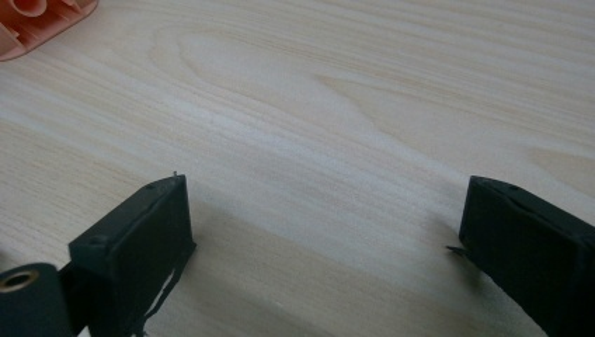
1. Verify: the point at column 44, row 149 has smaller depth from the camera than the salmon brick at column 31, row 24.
yes
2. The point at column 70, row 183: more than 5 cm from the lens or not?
yes
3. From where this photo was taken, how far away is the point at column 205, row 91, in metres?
Roughly 0.129 m from the viewpoint.
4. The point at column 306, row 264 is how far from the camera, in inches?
I'd estimate 3.8 in.
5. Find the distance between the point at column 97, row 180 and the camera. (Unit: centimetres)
Roughly 11.0 cm.
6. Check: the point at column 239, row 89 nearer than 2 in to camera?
no
